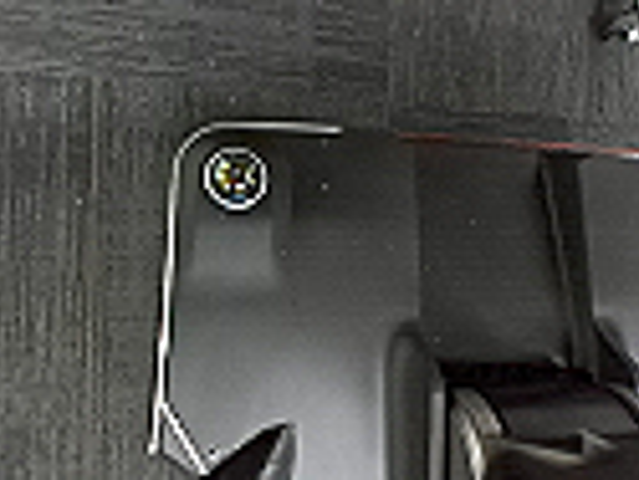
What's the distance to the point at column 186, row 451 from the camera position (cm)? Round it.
Roughly 38cm

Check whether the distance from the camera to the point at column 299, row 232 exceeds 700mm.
No

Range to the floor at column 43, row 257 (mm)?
Roughly 636mm

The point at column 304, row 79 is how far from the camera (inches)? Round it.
Roughly 28in

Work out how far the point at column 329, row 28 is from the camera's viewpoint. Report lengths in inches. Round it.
Roughly 29in

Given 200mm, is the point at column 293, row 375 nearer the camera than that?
No

